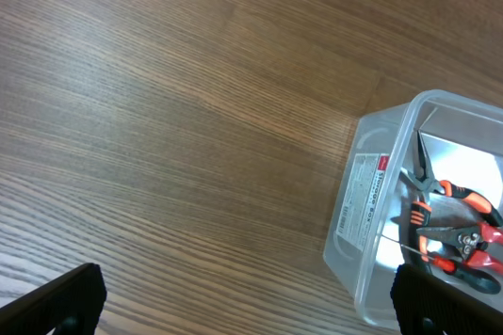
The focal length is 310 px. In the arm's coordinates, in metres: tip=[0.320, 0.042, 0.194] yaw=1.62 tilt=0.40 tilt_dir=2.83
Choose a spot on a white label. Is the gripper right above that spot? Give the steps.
White label: pixel (366, 177)
Where the gripper would land: (218, 187)
Offset right in the picture ≈ 0.123 m
Offset up in the picture ≈ 0.016 m
Picture right, in the arm's axes = (cos(yaw), sin(yaw)) = (cos(1.62), sin(1.62)) = (-0.049, 0.999)
Picture up, in the arm's axes = (-sin(yaw), cos(yaw)) = (-0.999, -0.049)
Move = offset right * picture right + offset up * picture up = 0.123 * (-0.049, 0.999) + 0.016 * (-0.999, -0.049) = (-0.022, 0.122) m
New position = tip + move = (0.320, 0.042) + (-0.022, 0.122) = (0.298, 0.164) m
Distance to move = sqrt((-0.022)^2 + 0.122^2) = 0.124 m
Lined up (within 0.02 m)? 0.124 >= 0.02, so no
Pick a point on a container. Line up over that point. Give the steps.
Container: pixel (488, 144)
Where the gripper would land: (218, 187)
Offset right in the picture ≈ 0.305 m
Offset up in the picture ≈ 0.047 m
Picture right, in the arm's axes = (cos(yaw), sin(yaw)) = (cos(1.62), sin(1.62)) = (-0.049, 0.999)
Picture up, in the arm's axes = (-sin(yaw), cos(yaw)) = (-0.999, -0.049)
Move = offset right * picture right + offset up * picture up = 0.305 * (-0.049, 0.999) + 0.047 * (-0.999, -0.049) = (-0.062, 0.302) m
New position = tip + move = (0.320, 0.042) + (-0.062, 0.302) = (0.258, 0.344) m
Distance to move = sqrt((-0.062)^2 + 0.302^2) = 0.308 m
Lined up to begin with (within 0.02 m)? 0.308 >= 0.02, so no
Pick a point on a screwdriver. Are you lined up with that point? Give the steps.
Screwdriver: pixel (478, 278)
Where the gripper would land: (218, 187)
Offset right in the picture ≈ 0.285 m
Offset up in the picture ≈ -0.101 m
Picture right, in the arm's axes = (cos(yaw), sin(yaw)) = (cos(1.62), sin(1.62)) = (-0.049, 0.999)
Picture up, in the arm's axes = (-sin(yaw), cos(yaw)) = (-0.999, -0.049)
Move = offset right * picture right + offset up * picture up = 0.285 * (-0.049, 0.999) + (-0.101) * (-0.999, -0.049) = (0.087, 0.290) m
New position = tip + move = (0.320, 0.042) + (0.087, 0.290) = (0.407, 0.332) m
Distance to move = sqrt(0.087^2 + 0.290^2) = 0.303 m
Lined up (within 0.02 m)? 0.303 >= 0.02, so no
